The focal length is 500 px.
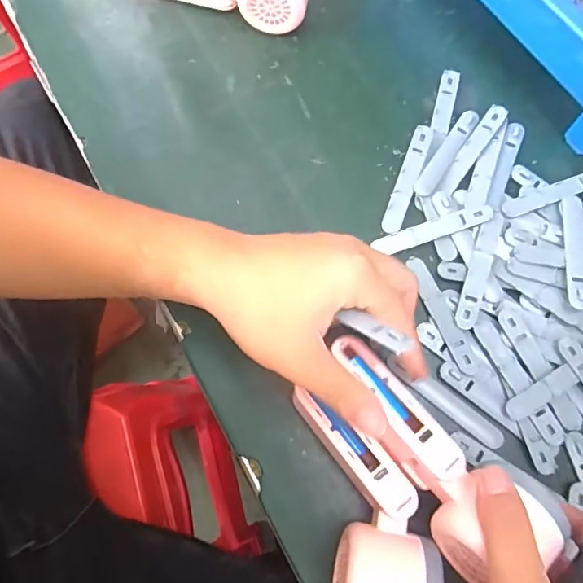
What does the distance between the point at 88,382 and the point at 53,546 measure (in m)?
0.158

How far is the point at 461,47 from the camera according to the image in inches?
17.32

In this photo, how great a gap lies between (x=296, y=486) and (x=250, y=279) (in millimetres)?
152

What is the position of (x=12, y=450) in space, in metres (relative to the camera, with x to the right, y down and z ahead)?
(-0.257, 0.147, 0.457)

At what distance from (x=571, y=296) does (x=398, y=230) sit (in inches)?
5.13

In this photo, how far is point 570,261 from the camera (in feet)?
1.191

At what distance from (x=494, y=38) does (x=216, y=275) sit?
1.146 feet

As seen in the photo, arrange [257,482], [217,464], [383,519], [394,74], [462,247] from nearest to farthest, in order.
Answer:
[383,519] < [257,482] < [462,247] < [394,74] < [217,464]

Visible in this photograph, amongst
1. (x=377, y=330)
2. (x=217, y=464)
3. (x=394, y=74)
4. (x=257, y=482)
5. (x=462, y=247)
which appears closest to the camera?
(x=377, y=330)

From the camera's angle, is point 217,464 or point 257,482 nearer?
point 257,482

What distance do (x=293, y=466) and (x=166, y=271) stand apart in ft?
0.529

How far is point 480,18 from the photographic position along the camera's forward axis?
44.6cm

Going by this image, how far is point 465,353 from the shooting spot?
0.353 m

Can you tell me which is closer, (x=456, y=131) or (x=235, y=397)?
(x=235, y=397)

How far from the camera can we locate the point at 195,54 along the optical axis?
0.440 m

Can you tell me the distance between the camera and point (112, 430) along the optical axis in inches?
21.71

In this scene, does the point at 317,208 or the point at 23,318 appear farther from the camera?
the point at 23,318

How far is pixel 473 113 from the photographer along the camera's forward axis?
0.416 metres

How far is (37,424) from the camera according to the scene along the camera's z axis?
47.0cm

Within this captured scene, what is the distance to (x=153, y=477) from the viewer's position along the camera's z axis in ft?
1.926

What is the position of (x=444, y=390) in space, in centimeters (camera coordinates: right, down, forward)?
(10.9, 7.1, 35.4)

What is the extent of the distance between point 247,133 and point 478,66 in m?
0.210

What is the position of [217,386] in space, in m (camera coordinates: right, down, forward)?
(-0.053, 0.069, 0.358)
